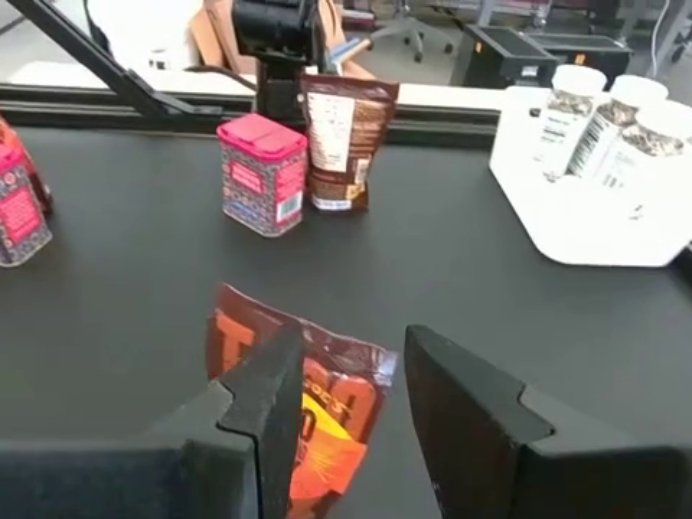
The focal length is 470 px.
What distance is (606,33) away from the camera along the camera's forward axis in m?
3.70

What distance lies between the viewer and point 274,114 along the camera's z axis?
20.24 inches

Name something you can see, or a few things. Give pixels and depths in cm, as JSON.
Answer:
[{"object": "sachet", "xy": [315, 388], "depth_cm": 18.2}]

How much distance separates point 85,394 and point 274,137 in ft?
0.74

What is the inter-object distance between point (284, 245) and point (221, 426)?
1.108 feet

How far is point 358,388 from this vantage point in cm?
17.5

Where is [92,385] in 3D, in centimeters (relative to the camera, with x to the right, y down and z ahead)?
(-15.6, 7.8, 27.6)

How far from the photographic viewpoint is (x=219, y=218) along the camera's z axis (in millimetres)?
413

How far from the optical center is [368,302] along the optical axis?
0.36 m

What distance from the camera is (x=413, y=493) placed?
0.832 ft

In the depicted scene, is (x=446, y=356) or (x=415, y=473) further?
(x=415, y=473)

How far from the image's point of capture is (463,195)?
0.49 meters

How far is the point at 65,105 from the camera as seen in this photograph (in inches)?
20.22

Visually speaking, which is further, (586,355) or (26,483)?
(586,355)

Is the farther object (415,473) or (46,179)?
(46,179)

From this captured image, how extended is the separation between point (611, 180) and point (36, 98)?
2.053 feet

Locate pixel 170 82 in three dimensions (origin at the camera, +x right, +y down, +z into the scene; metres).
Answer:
(-0.234, -0.236, 0.607)

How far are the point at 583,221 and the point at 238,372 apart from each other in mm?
377
